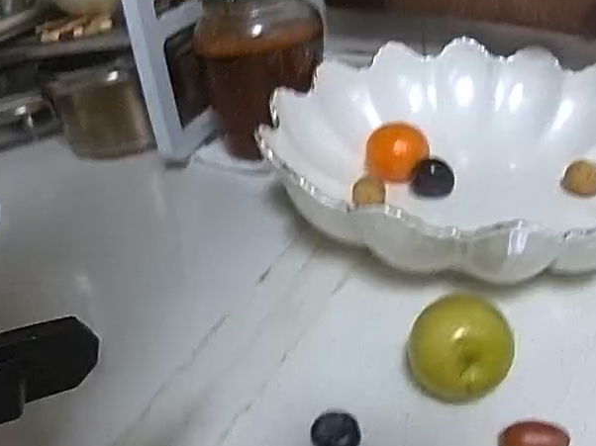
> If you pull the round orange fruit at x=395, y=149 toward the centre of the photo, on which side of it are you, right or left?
left
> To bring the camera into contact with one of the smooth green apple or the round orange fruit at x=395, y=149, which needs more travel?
the round orange fruit
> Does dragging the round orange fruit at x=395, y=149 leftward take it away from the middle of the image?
no
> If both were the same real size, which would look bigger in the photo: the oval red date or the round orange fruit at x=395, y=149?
the oval red date
